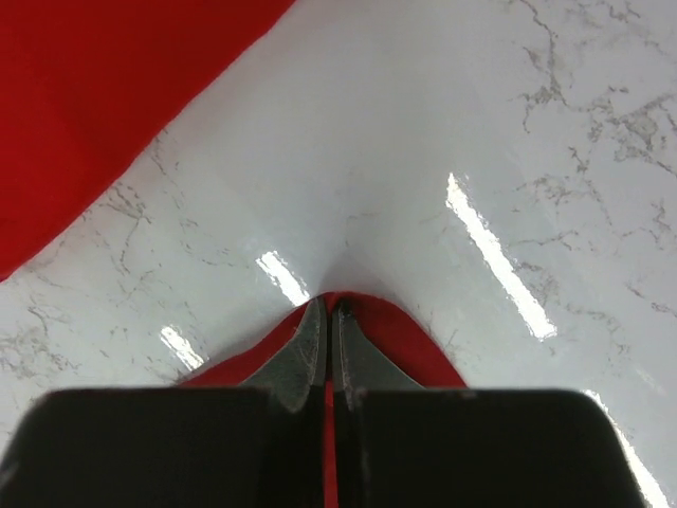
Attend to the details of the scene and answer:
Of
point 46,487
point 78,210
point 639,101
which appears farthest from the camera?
point 78,210

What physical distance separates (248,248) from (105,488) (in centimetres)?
12.4

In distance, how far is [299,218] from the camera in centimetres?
14.5

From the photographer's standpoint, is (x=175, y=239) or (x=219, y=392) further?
(x=175, y=239)

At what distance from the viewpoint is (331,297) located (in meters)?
0.15

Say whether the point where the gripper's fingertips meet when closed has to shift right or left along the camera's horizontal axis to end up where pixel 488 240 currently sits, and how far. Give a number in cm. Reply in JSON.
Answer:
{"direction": "right", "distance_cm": 5.3}

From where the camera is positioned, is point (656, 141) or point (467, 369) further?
point (467, 369)

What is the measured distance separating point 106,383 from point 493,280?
0.557ft

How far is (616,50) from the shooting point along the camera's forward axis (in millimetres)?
116

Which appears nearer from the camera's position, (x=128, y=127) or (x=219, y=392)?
(x=219, y=392)

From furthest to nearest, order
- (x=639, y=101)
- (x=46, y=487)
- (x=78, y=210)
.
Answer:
(x=78, y=210) > (x=639, y=101) > (x=46, y=487)

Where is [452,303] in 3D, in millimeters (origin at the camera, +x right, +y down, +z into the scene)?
(42, 17, 148)

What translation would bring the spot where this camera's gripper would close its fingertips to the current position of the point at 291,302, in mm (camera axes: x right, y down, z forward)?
(-15, -3, 8)

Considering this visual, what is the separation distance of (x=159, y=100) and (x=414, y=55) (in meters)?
0.08

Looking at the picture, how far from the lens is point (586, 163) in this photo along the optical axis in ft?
0.42

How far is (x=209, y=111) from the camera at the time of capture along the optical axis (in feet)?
0.45

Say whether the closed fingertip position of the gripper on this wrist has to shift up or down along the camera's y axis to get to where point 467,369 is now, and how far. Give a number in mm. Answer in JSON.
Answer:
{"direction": "down", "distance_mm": 23}

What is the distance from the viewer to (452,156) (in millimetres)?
131

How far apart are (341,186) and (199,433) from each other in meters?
0.11

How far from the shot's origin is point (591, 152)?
0.13m

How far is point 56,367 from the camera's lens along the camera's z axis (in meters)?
0.18

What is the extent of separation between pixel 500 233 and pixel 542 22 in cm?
6.3

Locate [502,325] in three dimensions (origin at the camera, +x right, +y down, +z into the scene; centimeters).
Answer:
(6.0, 2.5, 14.9)

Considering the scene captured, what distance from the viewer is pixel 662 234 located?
0.429 feet

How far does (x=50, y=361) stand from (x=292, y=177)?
142 mm

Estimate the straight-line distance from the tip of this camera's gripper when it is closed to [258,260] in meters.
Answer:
0.03

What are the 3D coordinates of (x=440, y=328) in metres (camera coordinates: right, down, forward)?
(0.038, 0.027, 0.152)
